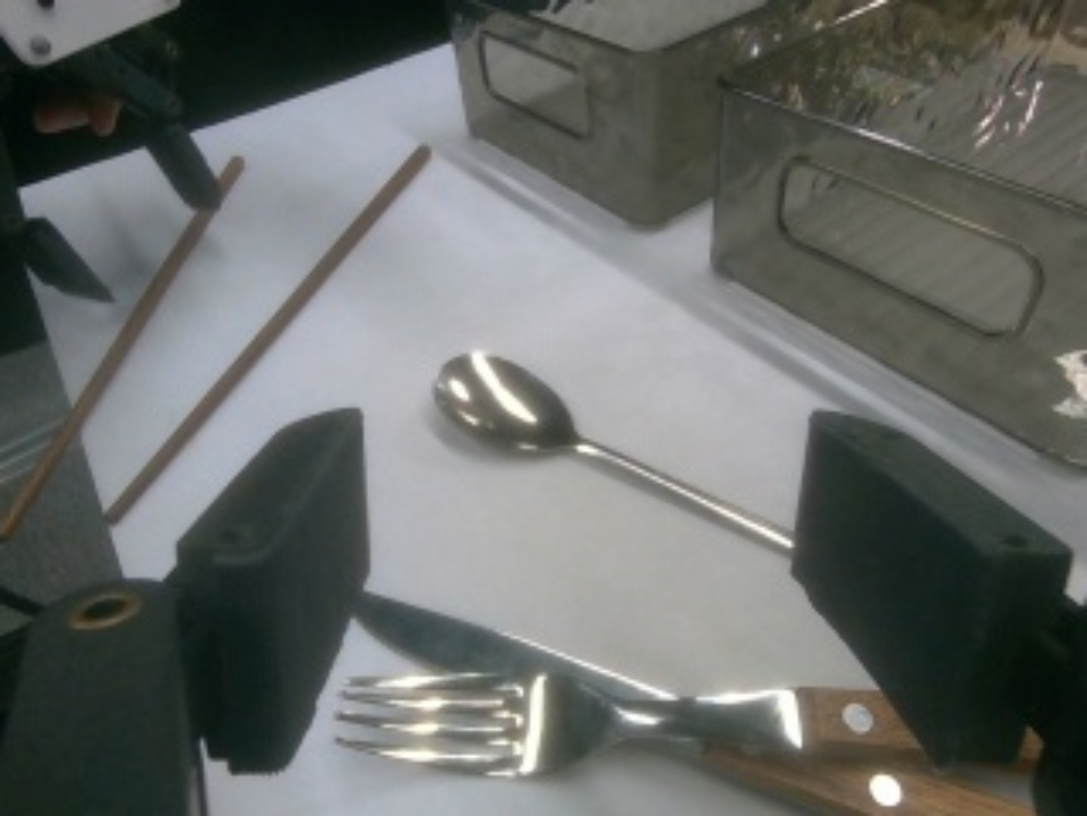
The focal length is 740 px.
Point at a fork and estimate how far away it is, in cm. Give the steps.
Position in the image: (477, 722)
Opposite edges: (344, 724), (793, 724)
Size in pixels = 793 − 344 = 449 px
Physical size ≈ 10.6 cm
Depth = focal length × physical size ÷ size in pixels = 740 × 10.6 ÷ 449 = 17.5 cm
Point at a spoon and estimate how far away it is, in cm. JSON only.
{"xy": [494, 399], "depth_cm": 24.8}
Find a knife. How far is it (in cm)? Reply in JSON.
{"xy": [857, 773], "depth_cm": 15.5}
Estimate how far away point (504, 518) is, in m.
0.226
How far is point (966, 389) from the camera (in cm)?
22.6
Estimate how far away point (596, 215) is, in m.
0.338
